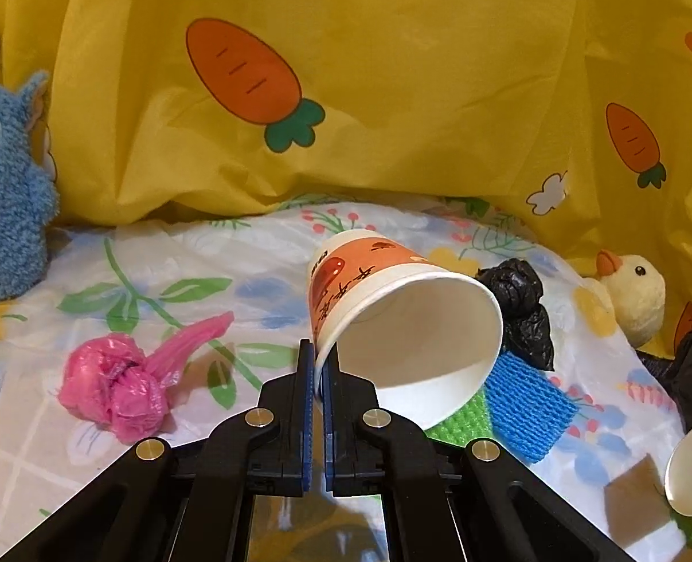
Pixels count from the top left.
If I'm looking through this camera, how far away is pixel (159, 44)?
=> 210 millimetres.
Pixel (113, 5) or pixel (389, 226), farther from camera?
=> Pixel (389, 226).
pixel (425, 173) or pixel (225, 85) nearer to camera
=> Pixel (225, 85).
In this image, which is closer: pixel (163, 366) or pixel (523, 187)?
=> Pixel (163, 366).
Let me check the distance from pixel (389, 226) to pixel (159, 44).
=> 281 millimetres.
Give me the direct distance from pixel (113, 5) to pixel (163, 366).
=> 239 millimetres.
